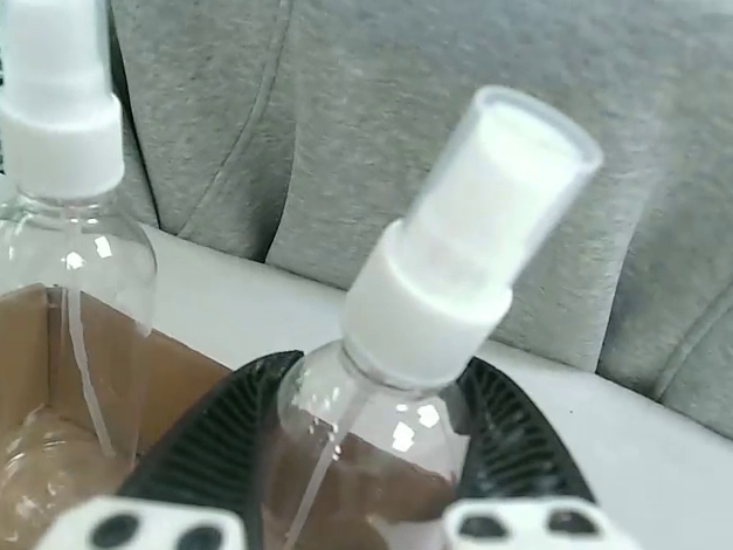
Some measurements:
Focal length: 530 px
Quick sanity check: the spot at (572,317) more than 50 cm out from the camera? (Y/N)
N.
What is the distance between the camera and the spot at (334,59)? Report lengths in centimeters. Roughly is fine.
Around 23 cm.
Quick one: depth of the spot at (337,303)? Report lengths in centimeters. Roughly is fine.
About 33 cm from the camera.
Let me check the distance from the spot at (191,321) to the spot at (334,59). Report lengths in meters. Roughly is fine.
Just about 0.14 m.
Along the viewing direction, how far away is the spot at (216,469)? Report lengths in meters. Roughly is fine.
Estimated at 0.09 m.
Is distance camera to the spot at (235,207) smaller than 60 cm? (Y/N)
Y.
